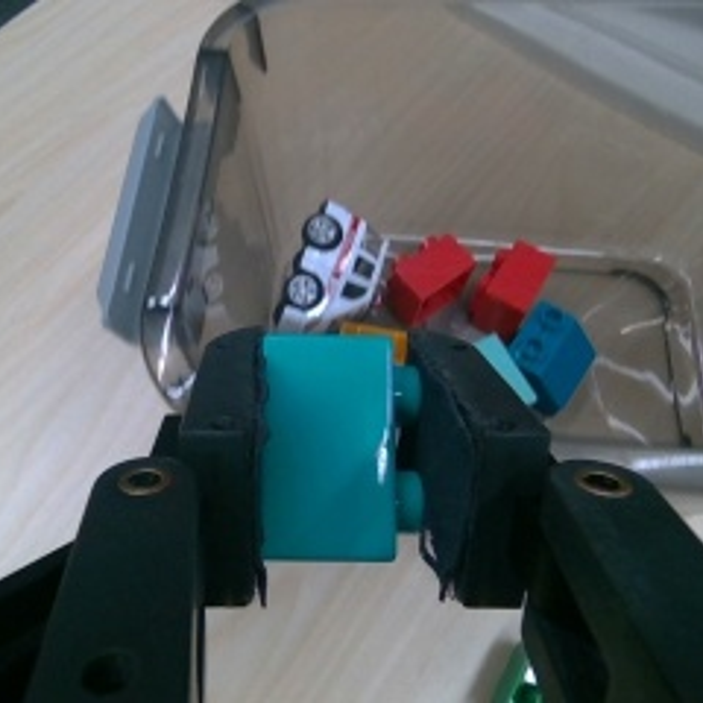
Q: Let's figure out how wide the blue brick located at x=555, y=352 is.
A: about 3.4 centimeters
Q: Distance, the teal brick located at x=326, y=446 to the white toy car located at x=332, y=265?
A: about 18.9 centimeters
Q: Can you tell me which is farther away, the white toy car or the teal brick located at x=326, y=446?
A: the white toy car
